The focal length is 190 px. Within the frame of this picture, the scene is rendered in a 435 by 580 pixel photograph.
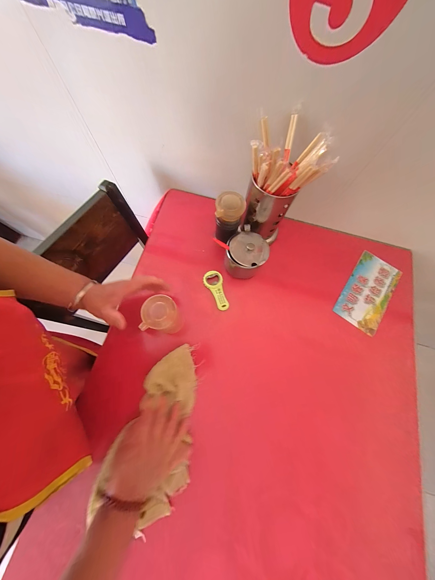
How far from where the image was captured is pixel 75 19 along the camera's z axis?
0.258 m

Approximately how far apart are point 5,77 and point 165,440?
2.565 ft

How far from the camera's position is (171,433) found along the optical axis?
0.333m

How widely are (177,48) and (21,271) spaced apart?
408 mm

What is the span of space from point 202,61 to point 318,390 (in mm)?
668

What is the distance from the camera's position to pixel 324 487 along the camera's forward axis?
1.151 ft

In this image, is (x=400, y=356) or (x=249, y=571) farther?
(x=400, y=356)

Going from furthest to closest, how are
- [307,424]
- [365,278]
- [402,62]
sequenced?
1. [365,278]
2. [307,424]
3. [402,62]

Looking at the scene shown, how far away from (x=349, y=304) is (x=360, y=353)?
115mm

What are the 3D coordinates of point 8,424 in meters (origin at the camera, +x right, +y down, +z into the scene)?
(-0.210, 0.135, 0.189)

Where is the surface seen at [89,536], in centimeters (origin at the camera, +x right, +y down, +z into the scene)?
(-17.8, 34.3, 26.1)

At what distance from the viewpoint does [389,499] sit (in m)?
0.352

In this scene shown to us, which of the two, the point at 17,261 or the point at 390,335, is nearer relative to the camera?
the point at 17,261

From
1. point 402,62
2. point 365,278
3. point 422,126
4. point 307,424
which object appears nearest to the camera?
point 402,62

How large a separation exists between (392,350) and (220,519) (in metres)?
0.486

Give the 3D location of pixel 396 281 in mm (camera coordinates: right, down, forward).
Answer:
(468, -23, 490)

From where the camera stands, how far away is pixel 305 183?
0.313 metres

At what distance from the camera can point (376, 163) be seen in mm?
357

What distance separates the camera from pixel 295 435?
383 mm

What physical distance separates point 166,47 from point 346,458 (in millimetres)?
779

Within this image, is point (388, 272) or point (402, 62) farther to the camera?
point (388, 272)

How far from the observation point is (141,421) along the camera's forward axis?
1.100ft

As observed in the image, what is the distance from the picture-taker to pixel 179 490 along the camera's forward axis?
13.23 inches
